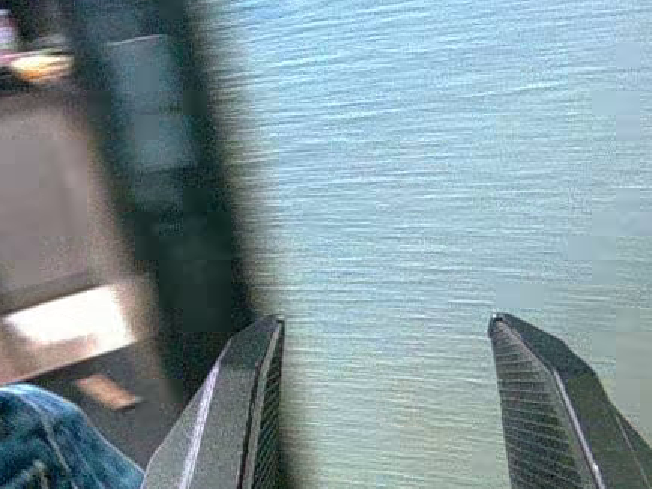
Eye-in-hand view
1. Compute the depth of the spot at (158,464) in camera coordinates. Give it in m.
0.074 m
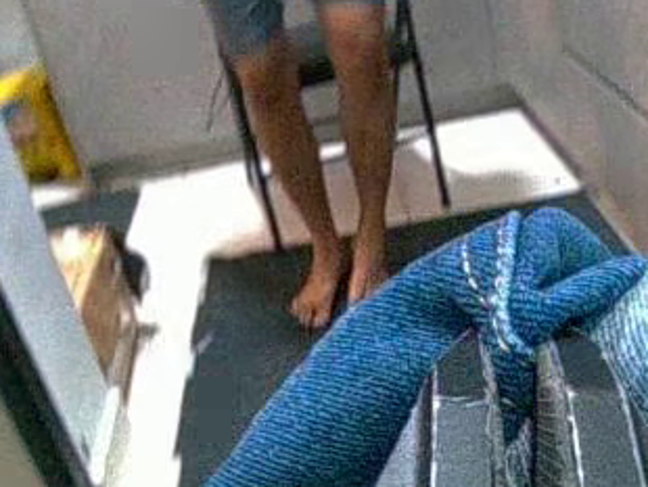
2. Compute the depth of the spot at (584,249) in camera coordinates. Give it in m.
0.111 m
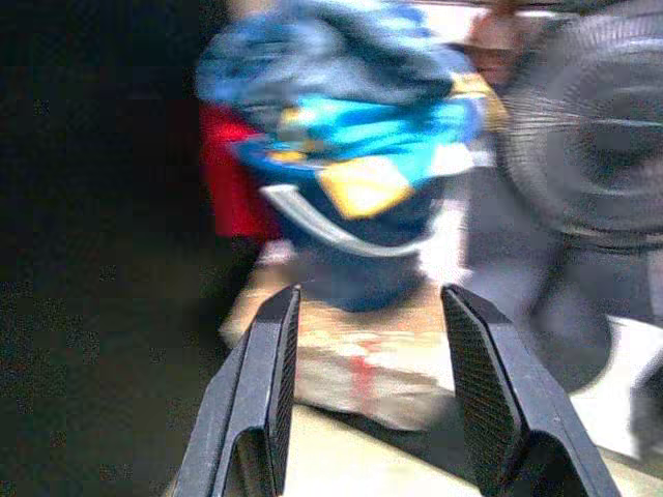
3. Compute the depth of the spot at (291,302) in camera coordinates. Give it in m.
0.097 m
